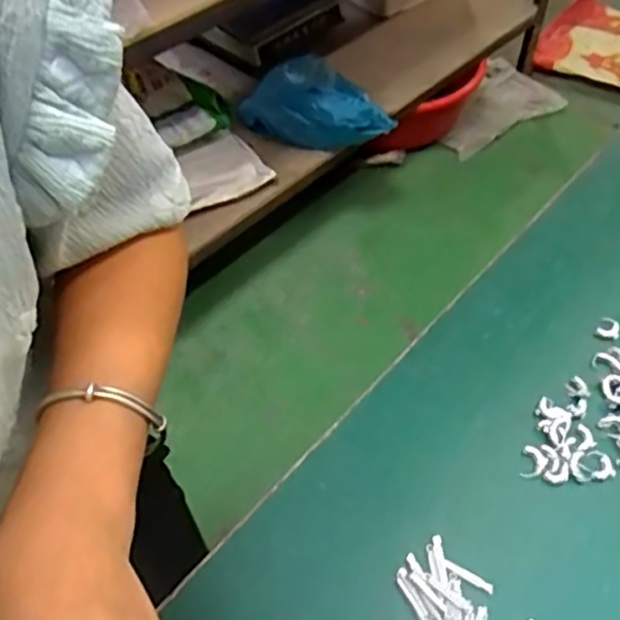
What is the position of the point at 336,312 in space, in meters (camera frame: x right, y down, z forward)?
(0.050, 0.004, 1.241)

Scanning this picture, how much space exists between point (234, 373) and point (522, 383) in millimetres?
859

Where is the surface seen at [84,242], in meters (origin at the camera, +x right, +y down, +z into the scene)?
(-0.115, -0.034, 0.334)

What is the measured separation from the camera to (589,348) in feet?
1.19

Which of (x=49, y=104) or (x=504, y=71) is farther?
(x=504, y=71)

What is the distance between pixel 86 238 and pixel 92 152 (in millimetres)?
88

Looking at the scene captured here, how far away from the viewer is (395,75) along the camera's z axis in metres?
1.48

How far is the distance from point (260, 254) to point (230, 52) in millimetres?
442

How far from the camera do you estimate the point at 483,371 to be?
35.2 centimetres

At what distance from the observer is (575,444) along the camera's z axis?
0.32 metres

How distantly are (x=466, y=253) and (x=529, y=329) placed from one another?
1.07 m

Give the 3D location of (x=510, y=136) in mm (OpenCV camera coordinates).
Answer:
(461, -400, 1514)

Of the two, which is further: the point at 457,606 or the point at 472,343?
the point at 472,343

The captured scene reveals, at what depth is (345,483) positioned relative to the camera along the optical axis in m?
0.31

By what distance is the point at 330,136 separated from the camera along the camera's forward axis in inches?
47.37

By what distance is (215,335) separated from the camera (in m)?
1.27

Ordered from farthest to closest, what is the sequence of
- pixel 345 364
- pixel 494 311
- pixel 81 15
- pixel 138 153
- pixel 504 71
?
pixel 504 71
pixel 345 364
pixel 494 311
pixel 138 153
pixel 81 15

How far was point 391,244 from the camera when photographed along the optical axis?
1.41 metres

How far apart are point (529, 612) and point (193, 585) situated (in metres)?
0.14

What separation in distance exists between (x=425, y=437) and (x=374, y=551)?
0.07 meters

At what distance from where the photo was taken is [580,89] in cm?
167.5

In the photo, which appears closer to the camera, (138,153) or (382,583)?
(382,583)

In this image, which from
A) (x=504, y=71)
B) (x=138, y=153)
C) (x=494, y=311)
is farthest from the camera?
(x=504, y=71)
